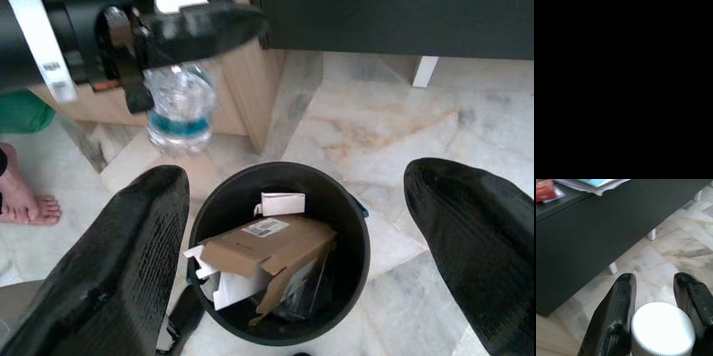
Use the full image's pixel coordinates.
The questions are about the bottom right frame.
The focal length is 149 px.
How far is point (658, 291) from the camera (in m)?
0.853
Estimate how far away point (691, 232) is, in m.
1.143
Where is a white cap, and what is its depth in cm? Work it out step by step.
Location: (662, 328)
Opposite edges: (631, 329), (693, 329)
Span in pixels = 693 - 631 = 62 px
Actual span ≈ 2.6 cm
Distance = focal length · actual span / span in pixels = 149 · 2.6 / 62 = 6.2 cm
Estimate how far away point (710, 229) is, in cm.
115.6
